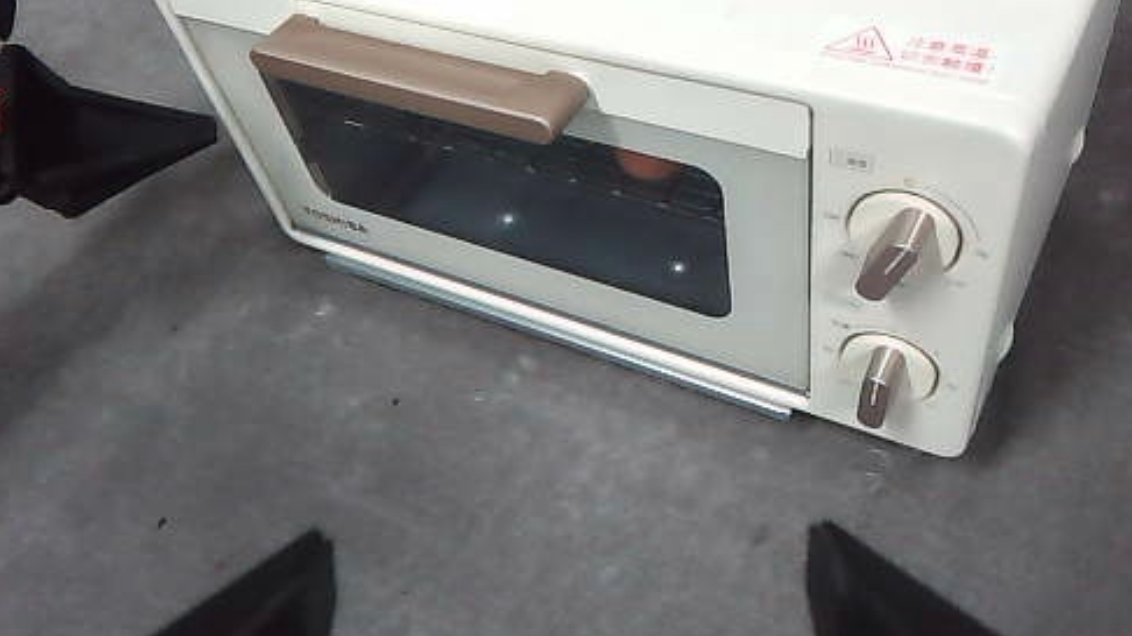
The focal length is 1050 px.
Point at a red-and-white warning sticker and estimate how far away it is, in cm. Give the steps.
Location: (883, 45)
Endpoints: (825, 35), (998, 63)
Apparent size = √((998 − 825)² + (63 − 35)²) = 175 px
True size ≈ 5.2 cm
Depth = focal length × true size / apparent size = 1050 × 5.2 / 175 = 31.2 cm
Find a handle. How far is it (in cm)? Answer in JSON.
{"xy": [485, 96], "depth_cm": 36.1}
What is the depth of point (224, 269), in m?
0.605
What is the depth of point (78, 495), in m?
0.518
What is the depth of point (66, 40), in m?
0.782
